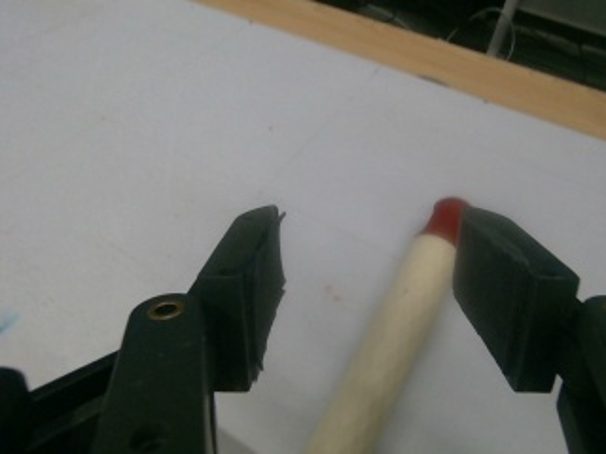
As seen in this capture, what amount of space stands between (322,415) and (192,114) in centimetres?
19.9

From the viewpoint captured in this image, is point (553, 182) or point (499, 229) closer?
point (499, 229)

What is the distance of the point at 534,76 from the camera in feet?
1.073

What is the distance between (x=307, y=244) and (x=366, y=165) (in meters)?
0.066

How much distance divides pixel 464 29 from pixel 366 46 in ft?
4.626

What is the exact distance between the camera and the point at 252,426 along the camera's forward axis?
0.154m

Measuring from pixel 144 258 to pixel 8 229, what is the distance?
0.236 feet

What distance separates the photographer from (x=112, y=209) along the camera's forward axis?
0.221 meters

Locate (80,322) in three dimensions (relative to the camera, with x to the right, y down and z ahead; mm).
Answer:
(-94, 41, 182)

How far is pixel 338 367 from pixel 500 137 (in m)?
0.181

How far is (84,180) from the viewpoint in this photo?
0.768 ft

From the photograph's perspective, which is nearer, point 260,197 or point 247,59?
point 260,197

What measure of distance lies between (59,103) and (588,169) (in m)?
0.333

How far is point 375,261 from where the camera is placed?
196mm

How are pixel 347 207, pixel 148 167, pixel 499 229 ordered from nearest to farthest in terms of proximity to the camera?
pixel 499 229
pixel 347 207
pixel 148 167

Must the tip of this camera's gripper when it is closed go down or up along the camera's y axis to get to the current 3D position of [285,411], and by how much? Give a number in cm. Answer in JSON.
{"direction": "down", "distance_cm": 6.3}

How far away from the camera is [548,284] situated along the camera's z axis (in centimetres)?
6.7

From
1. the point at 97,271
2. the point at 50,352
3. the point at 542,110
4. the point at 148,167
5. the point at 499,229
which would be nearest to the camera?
the point at 499,229

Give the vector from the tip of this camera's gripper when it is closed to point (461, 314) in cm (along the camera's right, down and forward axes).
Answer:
(5.2, 3.3, 6.6)

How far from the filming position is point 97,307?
186 millimetres

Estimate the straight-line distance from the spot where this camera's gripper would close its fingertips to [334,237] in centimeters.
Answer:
9.5

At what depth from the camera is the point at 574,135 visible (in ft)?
0.823

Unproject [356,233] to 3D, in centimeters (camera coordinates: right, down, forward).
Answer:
(2.8, 0.3, 20.7)

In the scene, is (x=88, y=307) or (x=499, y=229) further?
(x=88, y=307)

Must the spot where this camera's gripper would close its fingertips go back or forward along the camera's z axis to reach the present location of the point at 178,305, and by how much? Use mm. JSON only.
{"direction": "back", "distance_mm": 39}

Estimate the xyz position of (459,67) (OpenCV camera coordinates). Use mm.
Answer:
(132, -135, 335)

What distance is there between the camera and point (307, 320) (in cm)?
17.9
